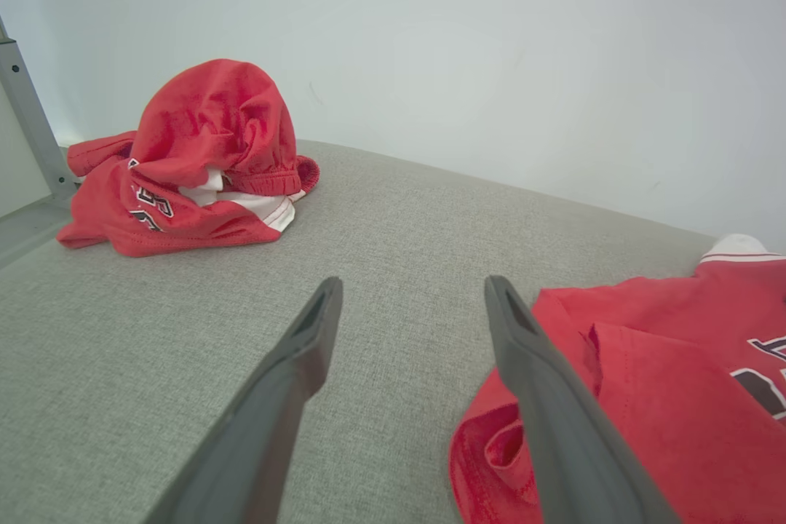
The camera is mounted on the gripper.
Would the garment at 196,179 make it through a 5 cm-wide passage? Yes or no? No
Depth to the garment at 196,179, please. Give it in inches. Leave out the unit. 8.5
